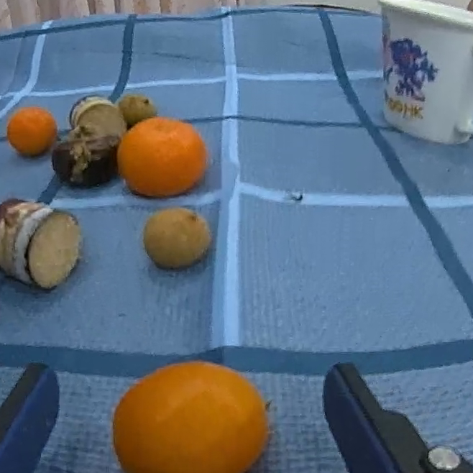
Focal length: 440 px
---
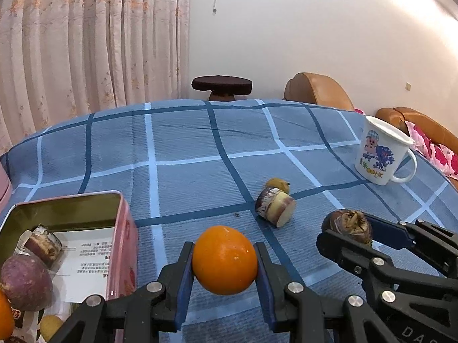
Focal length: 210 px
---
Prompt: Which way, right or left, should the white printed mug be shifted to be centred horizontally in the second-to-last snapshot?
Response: left

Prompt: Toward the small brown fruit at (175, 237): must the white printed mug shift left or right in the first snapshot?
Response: left

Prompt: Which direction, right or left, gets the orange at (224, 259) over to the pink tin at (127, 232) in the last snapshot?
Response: left

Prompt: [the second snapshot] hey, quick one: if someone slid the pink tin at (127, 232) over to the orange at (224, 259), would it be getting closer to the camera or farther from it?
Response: closer

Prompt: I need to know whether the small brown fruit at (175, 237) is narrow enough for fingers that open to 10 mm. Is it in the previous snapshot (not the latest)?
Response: no

